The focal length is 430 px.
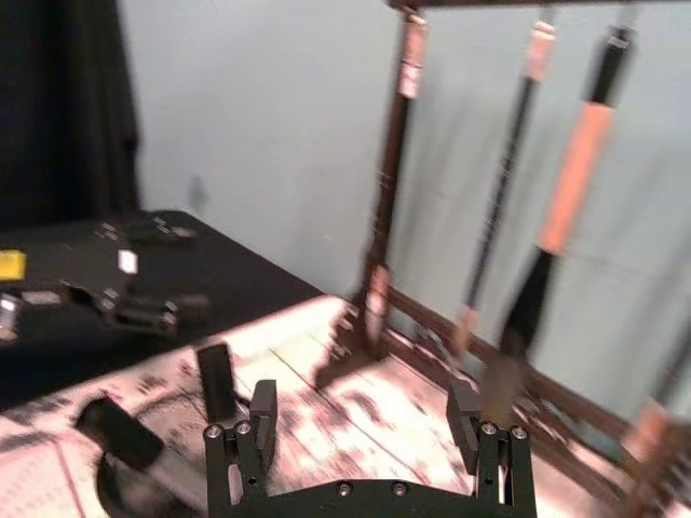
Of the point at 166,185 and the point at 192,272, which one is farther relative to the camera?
the point at 166,185

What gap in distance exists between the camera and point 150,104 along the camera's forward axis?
0.960 metres

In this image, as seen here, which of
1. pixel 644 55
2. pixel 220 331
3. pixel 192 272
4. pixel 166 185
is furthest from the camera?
pixel 166 185

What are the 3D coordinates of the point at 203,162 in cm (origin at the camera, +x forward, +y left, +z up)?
(83.9, 28.4, 19.4)

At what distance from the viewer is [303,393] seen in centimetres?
42.6

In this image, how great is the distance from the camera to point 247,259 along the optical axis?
0.673 m

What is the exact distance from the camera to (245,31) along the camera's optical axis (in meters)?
0.642

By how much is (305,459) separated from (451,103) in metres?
0.362

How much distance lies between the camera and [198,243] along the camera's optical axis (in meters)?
0.701

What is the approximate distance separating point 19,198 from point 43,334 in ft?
1.345

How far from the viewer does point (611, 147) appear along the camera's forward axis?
331 millimetres

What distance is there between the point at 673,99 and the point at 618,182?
0.214 ft

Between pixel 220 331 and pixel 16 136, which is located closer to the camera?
pixel 220 331

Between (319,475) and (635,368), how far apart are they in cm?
27.2

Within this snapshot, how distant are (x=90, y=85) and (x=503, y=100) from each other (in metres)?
0.706

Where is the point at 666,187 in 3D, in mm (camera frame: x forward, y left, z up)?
(310, -236, 54)

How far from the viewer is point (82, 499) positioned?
0.300 metres

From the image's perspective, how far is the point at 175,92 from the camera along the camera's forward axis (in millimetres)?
852

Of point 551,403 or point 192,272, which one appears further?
point 192,272

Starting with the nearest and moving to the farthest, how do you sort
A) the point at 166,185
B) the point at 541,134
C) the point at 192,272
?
the point at 541,134 → the point at 192,272 → the point at 166,185

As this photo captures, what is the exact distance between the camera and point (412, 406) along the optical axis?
41.8 centimetres

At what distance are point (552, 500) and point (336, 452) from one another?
0.177 meters

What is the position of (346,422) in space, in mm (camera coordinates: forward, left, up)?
(395, 1, -152)
